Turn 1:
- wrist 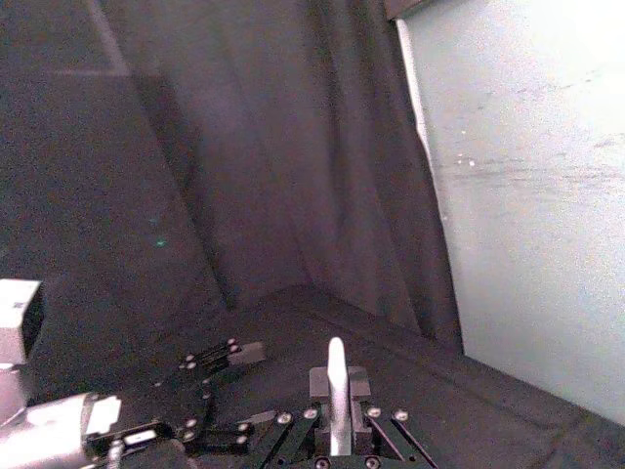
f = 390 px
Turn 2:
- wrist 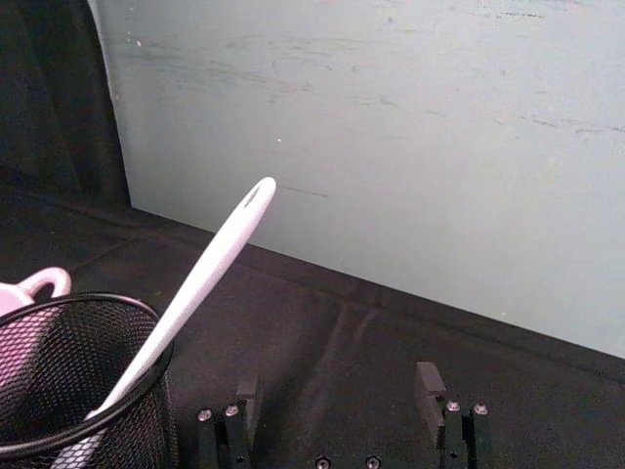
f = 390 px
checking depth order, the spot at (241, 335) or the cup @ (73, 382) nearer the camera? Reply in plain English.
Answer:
In this photo, of the spot at (241, 335) and the cup @ (73, 382), the one closer to the camera is the cup @ (73, 382).
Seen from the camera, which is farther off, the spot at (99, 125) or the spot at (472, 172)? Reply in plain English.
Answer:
Depth comparison of the spot at (99, 125) and the spot at (472, 172): the farther is the spot at (99, 125).
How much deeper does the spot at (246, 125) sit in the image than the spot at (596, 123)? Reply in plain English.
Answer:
Relative to the spot at (596, 123), the spot at (246, 125) is further back by 236mm.
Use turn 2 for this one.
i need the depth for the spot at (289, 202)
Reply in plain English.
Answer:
The estimated depth of the spot at (289, 202) from the camera is 781mm.
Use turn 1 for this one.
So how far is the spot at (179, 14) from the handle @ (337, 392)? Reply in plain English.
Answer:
The actual distance between the spot at (179, 14) and the handle @ (337, 392) is close to 707mm.
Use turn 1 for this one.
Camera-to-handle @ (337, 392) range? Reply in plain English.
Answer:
The scene depth at the handle @ (337, 392) is 141mm.
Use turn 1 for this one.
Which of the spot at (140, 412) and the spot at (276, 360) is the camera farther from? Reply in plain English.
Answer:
Of the two, the spot at (140, 412) and the spot at (276, 360), the farther is the spot at (276, 360).
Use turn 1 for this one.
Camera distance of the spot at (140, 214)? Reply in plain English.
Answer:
The distance from the camera to the spot at (140, 214) is 688mm.
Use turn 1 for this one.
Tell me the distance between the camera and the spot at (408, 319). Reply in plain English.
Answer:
The distance between the camera and the spot at (408, 319) comes out to 903mm.
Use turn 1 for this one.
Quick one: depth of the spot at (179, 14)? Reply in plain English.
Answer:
The spot at (179, 14) lies at roughly 649mm from the camera.
